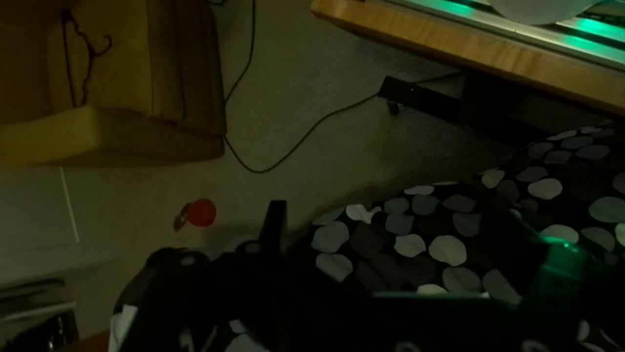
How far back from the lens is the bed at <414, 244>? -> It's about 1.9 feet away.
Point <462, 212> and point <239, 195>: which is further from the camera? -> Point <239, 195> is the farther one.
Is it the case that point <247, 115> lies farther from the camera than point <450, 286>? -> Yes
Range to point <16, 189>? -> About 4.7 feet.
